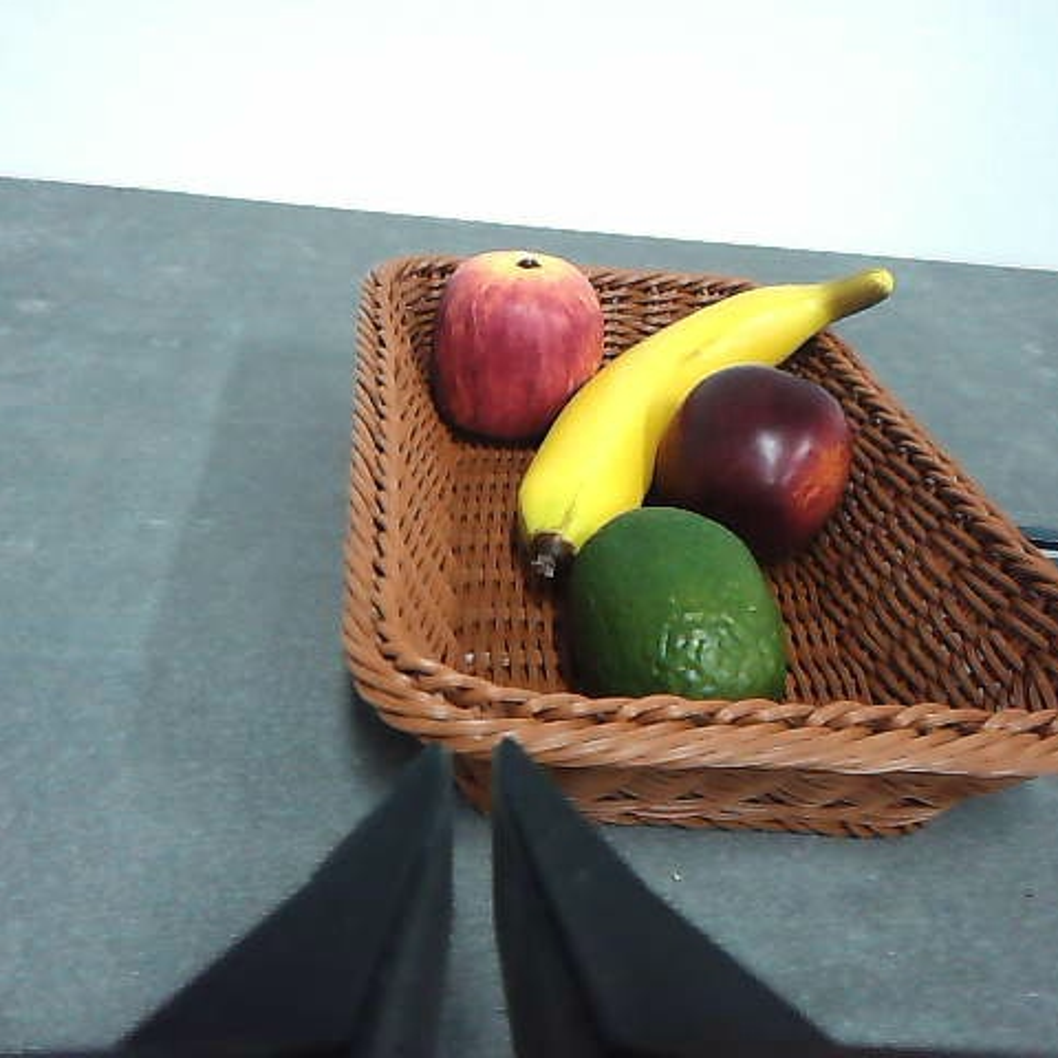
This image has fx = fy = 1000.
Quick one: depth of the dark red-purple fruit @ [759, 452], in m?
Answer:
0.327 metres.
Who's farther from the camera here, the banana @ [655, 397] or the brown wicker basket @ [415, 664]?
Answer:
The banana.
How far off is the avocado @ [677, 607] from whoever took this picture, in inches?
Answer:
9.9 inches.
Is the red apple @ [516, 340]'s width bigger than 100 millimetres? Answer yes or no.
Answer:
No.
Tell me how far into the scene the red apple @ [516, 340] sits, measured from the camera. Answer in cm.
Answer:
37.9 centimetres.
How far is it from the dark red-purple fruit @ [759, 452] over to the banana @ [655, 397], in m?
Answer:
0.056 metres.
